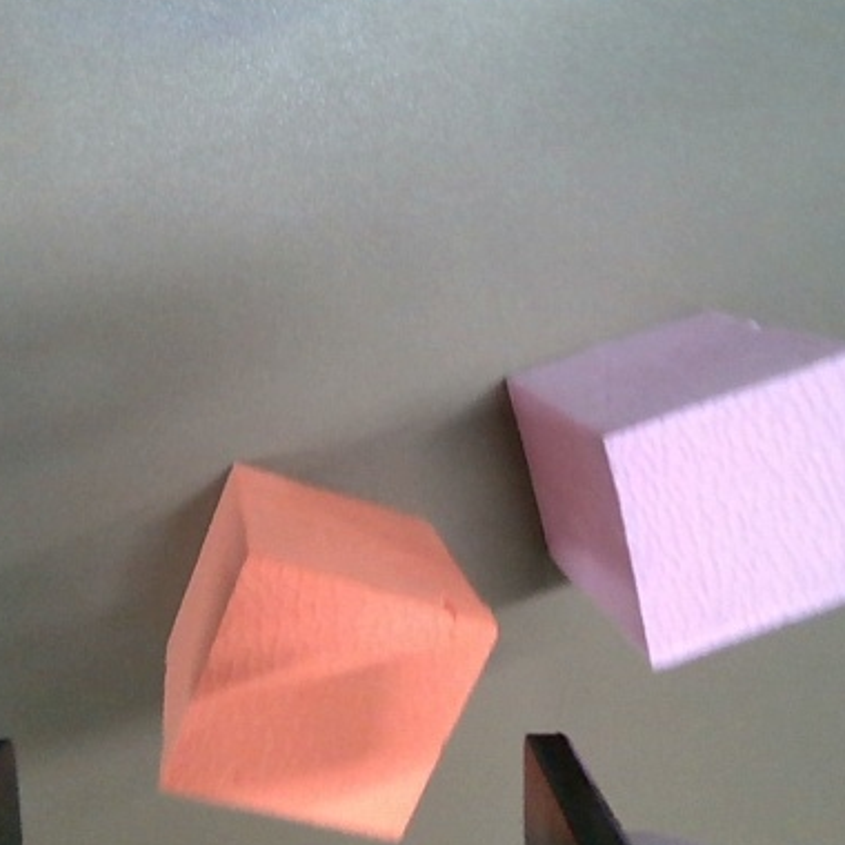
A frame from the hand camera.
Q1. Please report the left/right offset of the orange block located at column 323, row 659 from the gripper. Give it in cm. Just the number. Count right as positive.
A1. 1.0

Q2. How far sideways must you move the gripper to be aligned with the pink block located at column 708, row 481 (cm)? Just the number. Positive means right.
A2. 9.2

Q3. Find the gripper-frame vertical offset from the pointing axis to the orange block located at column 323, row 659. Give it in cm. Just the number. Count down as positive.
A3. -1.0

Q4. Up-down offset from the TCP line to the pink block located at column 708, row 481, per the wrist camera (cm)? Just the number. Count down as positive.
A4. -4.7

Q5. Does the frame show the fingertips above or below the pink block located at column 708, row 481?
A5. below

